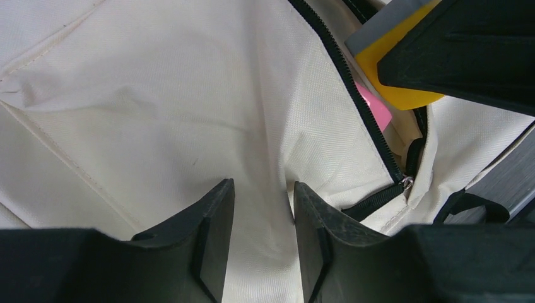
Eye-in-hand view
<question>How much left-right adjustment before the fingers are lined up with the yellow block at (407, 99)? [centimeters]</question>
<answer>Right by 7.6 centimeters.</answer>
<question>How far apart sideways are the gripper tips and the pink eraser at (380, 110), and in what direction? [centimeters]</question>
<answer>Right by 6.7 centimeters.</answer>
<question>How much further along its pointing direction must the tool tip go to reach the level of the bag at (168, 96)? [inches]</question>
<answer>1.1 inches.</answer>
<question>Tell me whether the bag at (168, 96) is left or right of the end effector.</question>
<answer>Left.</answer>
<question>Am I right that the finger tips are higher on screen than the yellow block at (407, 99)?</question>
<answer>No.</answer>
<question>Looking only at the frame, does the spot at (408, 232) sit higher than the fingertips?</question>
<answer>No.</answer>
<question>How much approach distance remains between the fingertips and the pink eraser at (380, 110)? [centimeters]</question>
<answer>3.5 centimeters.</answer>
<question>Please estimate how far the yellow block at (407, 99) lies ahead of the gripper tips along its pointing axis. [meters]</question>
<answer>0.030 meters.</answer>
